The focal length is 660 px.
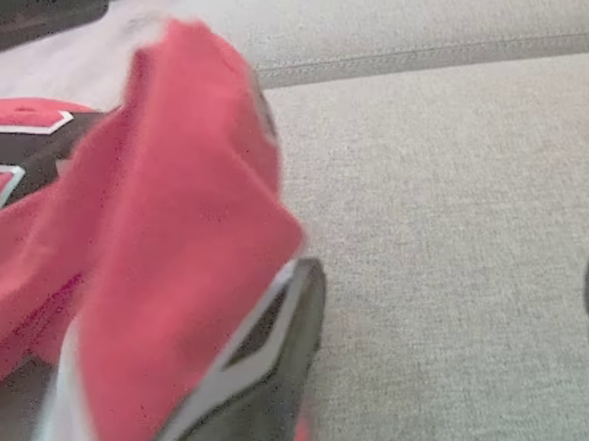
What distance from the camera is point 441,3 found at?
0.613 m

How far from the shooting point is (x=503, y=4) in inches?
23.15

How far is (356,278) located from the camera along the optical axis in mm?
247

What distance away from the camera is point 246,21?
0.664 meters

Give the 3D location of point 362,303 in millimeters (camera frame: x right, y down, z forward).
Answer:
(25, 30, 235)

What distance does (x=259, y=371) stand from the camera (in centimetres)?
8.8

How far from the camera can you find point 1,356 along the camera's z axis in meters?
0.230

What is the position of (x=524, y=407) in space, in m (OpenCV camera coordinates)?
(0.068, 0.056, 0.186)

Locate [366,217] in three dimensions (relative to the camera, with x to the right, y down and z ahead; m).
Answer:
(0.031, -0.001, 0.277)

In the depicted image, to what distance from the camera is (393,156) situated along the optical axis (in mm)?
317

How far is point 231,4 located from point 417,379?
0.591 m

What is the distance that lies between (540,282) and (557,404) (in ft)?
0.173

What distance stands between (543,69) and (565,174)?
138mm

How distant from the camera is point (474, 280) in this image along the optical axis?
0.763ft

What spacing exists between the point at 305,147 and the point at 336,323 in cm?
13.6

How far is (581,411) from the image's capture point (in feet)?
0.592
